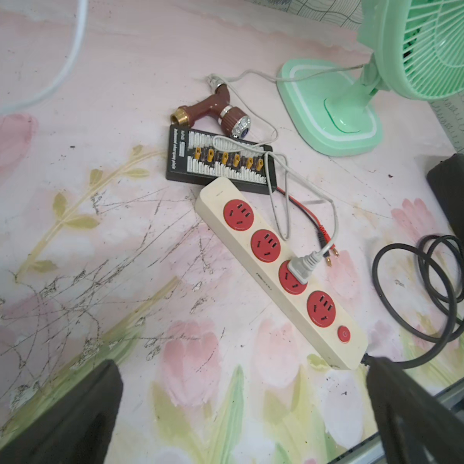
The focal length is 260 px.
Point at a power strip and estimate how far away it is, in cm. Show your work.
Pixel: (318, 316)
Edge pixels: (206, 186), (359, 363)
Span in the image = √((359 - 206)² + (363 - 186)²) = 234 px
Physical span ≈ 25.0 cm
Distance = focal length · physical span / span in the image = 260 · 25.0 / 234 = 27.8 cm
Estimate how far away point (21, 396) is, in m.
0.203
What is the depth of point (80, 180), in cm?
28.0
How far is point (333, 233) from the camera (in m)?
0.360
